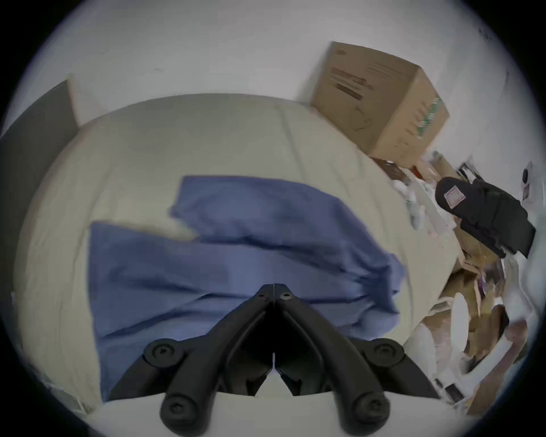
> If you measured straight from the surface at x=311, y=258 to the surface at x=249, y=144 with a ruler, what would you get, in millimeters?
I get 327 millimeters.
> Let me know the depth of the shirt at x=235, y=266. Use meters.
Looks like 0.219 meters.
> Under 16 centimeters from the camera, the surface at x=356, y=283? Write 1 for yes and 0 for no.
0
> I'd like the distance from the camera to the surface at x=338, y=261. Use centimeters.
I'd estimate 26.1 centimeters.
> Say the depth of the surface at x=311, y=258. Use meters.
Approximately 0.254 meters.
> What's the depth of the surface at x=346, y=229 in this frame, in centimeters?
The surface at x=346, y=229 sits about 30.6 centimeters away.
